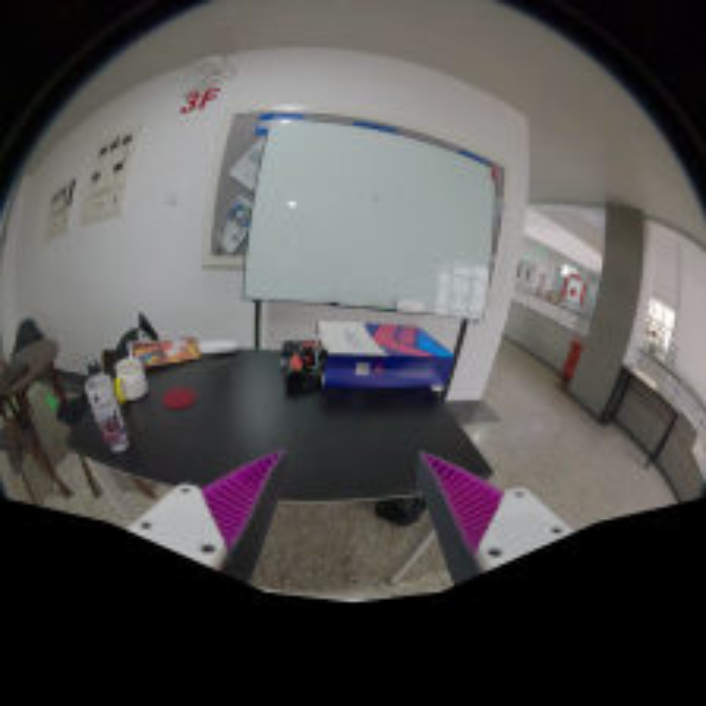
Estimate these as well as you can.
The dark table @ column 285, row 442 lies at roughly 0.541 m from the camera.
Point column 474, row 231 lies at roughly 1.224 m from the camera.
Point column 294, row 168 lies at roughly 1.005 m from the camera.
